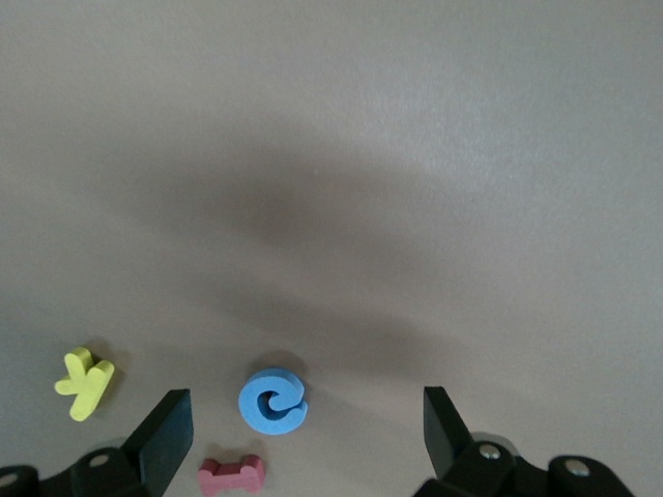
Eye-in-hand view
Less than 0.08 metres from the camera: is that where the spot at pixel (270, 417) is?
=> No
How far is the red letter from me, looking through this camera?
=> 0.199 metres
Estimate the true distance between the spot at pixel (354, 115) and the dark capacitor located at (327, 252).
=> No dark capacitor in this image
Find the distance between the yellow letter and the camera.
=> 0.193 metres
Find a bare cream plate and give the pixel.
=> Not visible
